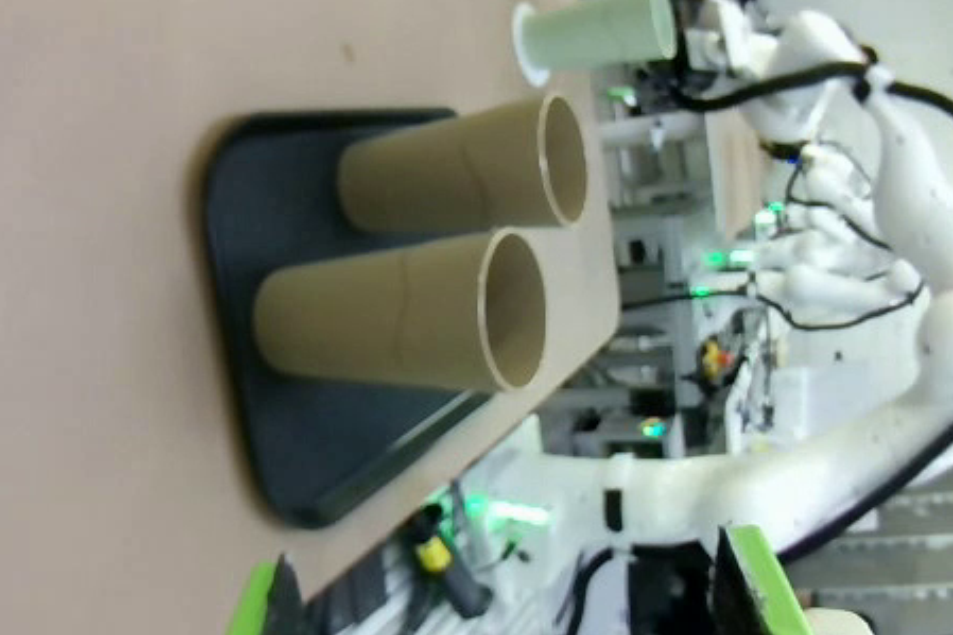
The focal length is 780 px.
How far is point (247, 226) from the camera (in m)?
0.450
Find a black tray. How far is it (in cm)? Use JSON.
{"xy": [330, 444], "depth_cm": 50.6}
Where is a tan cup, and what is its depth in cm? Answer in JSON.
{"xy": [446, 313], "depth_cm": 37.1}
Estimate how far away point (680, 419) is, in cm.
246.1
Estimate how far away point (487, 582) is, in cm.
92.6
